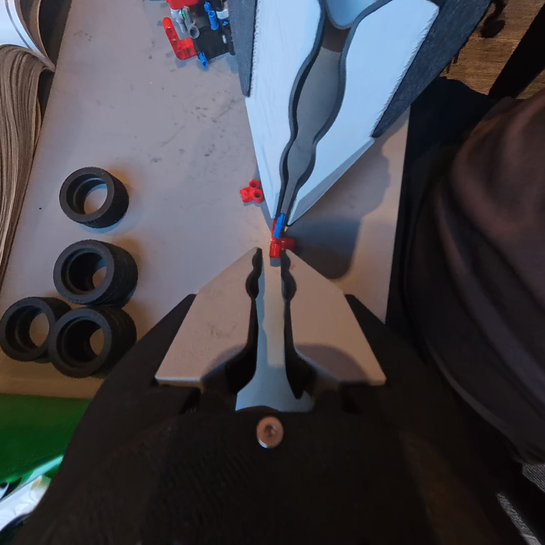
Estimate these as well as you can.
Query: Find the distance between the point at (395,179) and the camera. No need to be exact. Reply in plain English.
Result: Somewhere near 6 inches.
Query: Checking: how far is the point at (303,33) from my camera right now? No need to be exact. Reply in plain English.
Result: It's 3 inches away.
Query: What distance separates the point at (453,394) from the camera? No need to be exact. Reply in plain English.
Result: It's 9 inches away.
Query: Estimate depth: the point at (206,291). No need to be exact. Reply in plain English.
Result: The camera is 4 inches from the point at (206,291).
